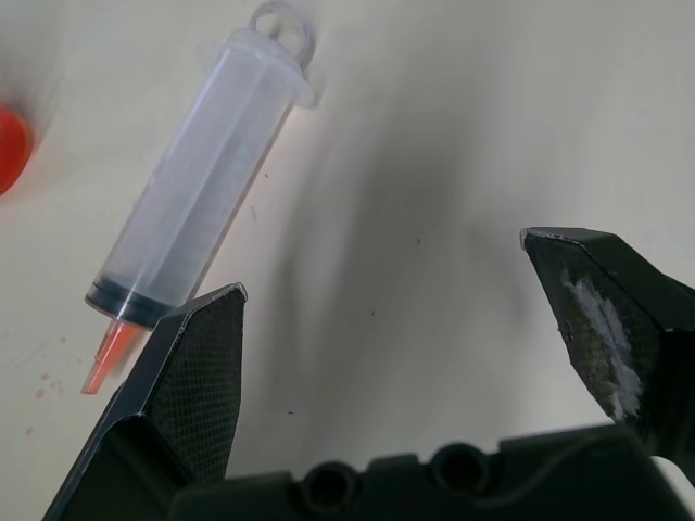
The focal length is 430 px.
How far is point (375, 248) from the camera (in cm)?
17.4
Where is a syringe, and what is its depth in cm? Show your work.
Location: (163, 250)
Edges: (150, 179), (227, 221)
Size in the image = √((227 − 150)² + (221 − 179)²) = 88 px
Physical size ≈ 3.8 cm
Distance from the camera = focal length × physical size / size in the image = 430 × 3.8 / 88 = 18.6 cm
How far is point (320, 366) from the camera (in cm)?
16.3
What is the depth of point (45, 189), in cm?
21.2
